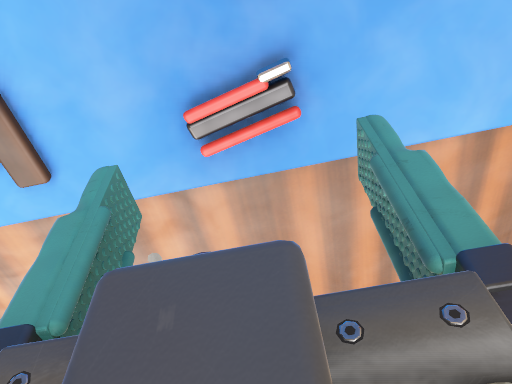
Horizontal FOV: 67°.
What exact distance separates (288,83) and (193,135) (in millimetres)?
59

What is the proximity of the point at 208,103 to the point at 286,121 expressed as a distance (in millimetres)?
42

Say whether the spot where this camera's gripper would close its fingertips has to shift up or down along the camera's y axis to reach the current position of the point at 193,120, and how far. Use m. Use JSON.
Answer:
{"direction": "up", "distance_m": 0.029}

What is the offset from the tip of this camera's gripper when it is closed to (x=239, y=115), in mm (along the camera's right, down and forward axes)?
(-3, -32, 49)

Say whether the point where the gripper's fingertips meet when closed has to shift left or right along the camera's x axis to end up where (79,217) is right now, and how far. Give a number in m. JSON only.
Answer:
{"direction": "left", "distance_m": 0.052}

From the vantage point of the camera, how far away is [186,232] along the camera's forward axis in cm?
27.5

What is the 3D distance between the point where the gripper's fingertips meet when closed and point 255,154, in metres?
0.074

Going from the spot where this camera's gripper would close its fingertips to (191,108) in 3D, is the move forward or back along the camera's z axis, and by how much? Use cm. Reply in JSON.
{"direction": "forward", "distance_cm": 4.4}

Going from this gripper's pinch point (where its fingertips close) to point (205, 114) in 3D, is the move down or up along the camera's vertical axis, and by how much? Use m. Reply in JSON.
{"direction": "up", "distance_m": 0.032}

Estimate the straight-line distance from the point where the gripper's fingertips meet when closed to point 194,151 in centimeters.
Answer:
7.6

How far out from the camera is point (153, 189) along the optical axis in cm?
24.1

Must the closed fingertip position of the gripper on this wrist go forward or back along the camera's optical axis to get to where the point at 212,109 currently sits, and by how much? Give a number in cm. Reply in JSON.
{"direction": "forward", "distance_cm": 4.1}

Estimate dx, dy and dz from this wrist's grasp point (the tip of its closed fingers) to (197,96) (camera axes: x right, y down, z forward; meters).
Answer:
(-0.026, -0.042, 0.048)

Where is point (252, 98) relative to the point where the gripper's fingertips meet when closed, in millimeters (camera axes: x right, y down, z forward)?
(4, -40, 44)

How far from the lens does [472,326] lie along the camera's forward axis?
6.3 cm

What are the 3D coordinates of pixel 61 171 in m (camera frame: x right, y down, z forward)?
(-0.116, -0.012, 0.228)

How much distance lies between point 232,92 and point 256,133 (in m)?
0.026

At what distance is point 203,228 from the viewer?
27.4 centimetres

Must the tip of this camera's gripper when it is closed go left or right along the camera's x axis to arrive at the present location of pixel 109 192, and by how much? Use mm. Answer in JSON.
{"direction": "left", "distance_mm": 48}

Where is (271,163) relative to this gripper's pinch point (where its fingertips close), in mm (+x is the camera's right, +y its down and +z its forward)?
(15, -8, 77)
